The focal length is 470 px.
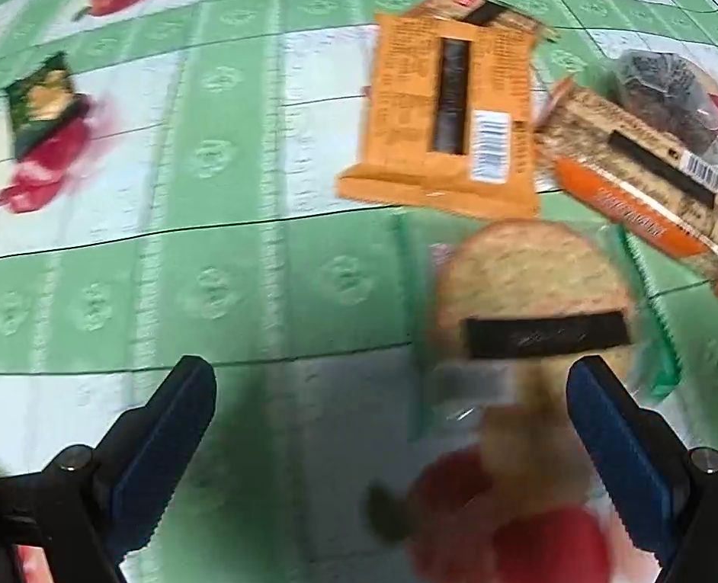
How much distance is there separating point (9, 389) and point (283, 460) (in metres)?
0.12

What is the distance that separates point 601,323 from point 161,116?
0.22 m

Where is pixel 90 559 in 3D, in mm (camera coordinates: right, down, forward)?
(-39, 40, 52)

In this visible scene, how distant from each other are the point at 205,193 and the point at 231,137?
33 mm

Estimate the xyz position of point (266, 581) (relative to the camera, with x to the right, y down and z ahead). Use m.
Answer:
(-0.029, 0.090, 0.123)

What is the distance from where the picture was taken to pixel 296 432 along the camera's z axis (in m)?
0.14

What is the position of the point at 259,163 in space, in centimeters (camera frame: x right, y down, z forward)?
(-4.3, -5.4, 19.4)

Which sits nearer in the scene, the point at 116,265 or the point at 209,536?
the point at 209,536

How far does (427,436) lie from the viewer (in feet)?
0.47

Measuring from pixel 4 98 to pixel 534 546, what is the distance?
370 mm

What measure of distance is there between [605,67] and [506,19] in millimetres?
71

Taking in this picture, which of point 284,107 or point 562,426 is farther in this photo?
point 284,107

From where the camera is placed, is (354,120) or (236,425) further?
(354,120)

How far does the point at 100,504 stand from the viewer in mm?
68

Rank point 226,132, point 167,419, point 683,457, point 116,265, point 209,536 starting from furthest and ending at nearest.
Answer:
1. point 226,132
2. point 116,265
3. point 209,536
4. point 167,419
5. point 683,457

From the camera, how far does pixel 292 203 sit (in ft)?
0.60

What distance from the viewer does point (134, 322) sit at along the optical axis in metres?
0.16

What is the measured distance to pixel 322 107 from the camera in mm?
209

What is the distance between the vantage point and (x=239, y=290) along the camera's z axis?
0.17 meters

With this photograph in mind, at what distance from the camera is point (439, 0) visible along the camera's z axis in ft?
0.74

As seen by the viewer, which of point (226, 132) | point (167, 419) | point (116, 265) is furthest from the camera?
point (226, 132)

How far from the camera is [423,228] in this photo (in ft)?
0.58

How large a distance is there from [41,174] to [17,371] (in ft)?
0.34
